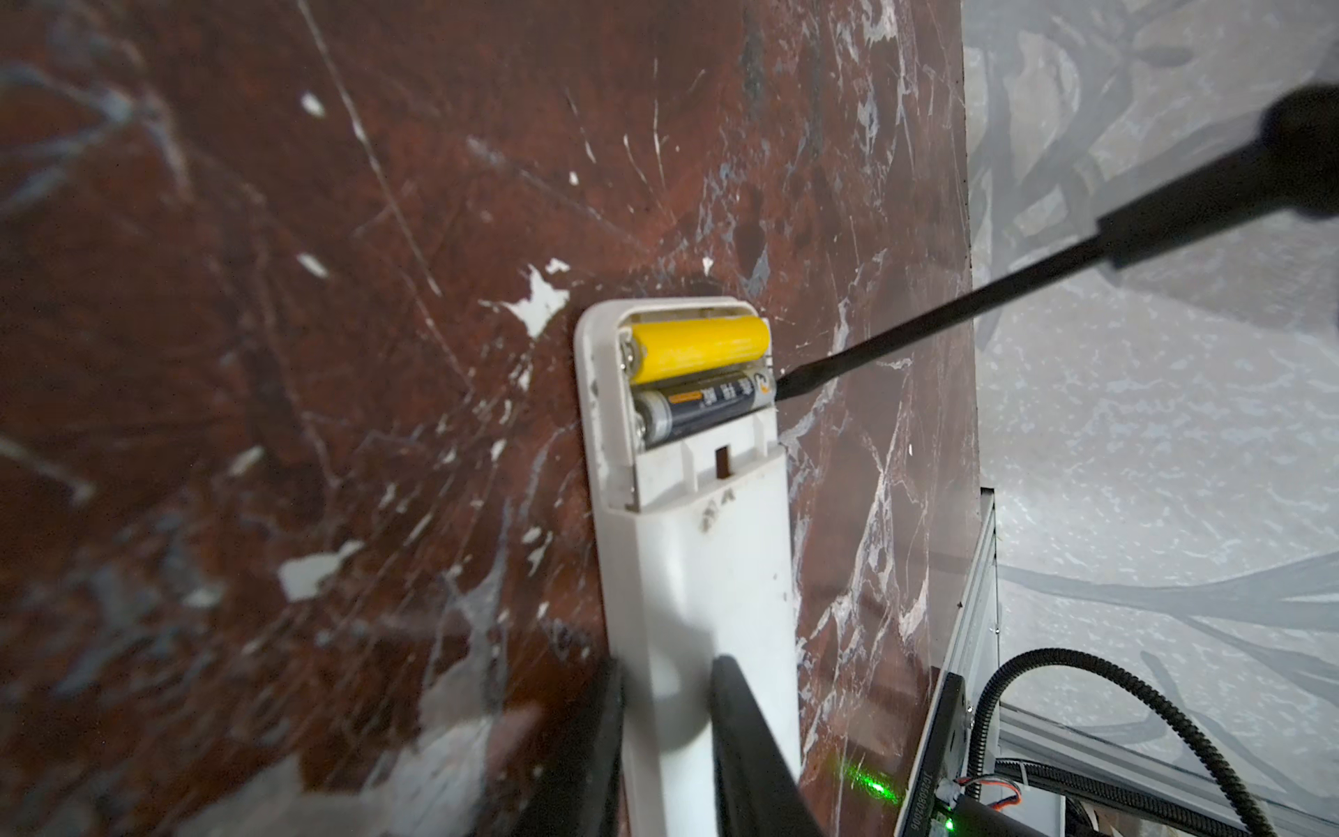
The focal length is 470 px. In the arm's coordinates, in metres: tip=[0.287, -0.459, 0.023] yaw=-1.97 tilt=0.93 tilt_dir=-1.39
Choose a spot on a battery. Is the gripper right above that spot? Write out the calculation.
Battery: at (676, 411)
Going straight down, the gripper lands at: (663, 688)
Offset right in the image ≈ -0.002 m
Offset up in the image ≈ 0.053 m
Image right, in the arm's axes = (cos(yaw), sin(yaw)) = (cos(-1.97), sin(-1.97)) = (-0.389, -0.921)
Image up, in the arm's axes = (-sin(yaw), cos(yaw)) = (0.921, -0.389)
Move = offset right × image right + offset up × image up = -0.002 × (-0.389, -0.921) + 0.053 × (0.921, -0.389) = (0.050, -0.019) m
New position = tip + move = (0.287, -0.459) + (0.050, -0.019) = (0.337, -0.478) m
Distance to move = √(0.050² + (-0.019)²) = 0.053 m
Lined up (within 0.02 m)? 0.053 ≥ 0.02, so no
